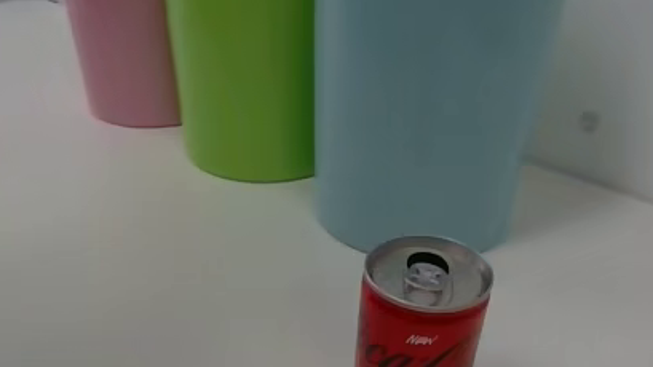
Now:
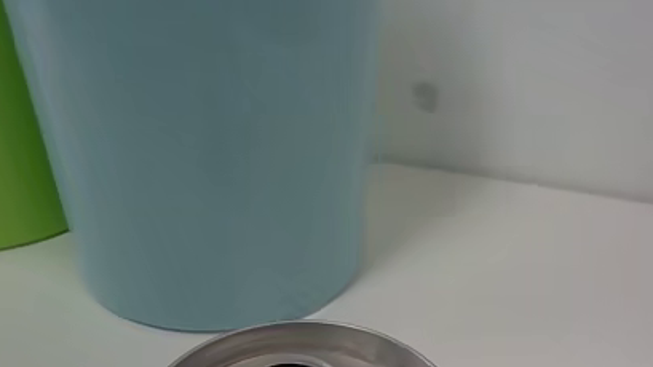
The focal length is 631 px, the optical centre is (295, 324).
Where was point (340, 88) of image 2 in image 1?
[506, 119]
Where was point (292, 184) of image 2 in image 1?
[463, 173]
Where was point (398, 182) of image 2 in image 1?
[551, 184]
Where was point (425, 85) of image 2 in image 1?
[590, 114]
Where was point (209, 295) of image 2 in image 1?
[395, 233]
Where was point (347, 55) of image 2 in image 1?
[515, 99]
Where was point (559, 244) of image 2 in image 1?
out of view
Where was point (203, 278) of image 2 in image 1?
[394, 221]
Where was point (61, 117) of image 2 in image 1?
[334, 110]
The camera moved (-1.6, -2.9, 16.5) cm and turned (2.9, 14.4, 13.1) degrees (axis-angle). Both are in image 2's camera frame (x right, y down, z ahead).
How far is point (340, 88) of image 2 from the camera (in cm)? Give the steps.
Same point in image 1: (506, 119)
Lens distortion: small
With the camera's turn undone = (506, 119) rotated by (-2.9, -14.4, -13.1) degrees = (295, 139)
Parallax in y = 139 - 88 = 51 px
Pixels from centre = 139 - 324 = -185 px
Depth = (focal length * move down - pixels from centre * move ahead) / parallax = (631 * (-2.9) - (-185) * 16.5) / 51 = (-1829.9 - (-3052.5)) / 51 = 1222.6 / 51 = 24.0 cm
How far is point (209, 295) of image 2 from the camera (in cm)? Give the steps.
Same point in image 1: (395, 233)
Lens distortion: small
With the camera's turn undone = (395, 233) rotated by (-2.9, -14.4, -13.1) degrees = (217, 264)
Parallax in y = 264 - 295 = -31 px
Pixels from centre = 264 - 324 = -60 px
Depth = (focal length * move down - pixels from centre * move ahead) / parallax = (631 * (-2.9) - (-60) * 16.5) / (-31) = (-1829.9 - (-990)) / (-31) = -839.9 / (-31) = 27.1 cm
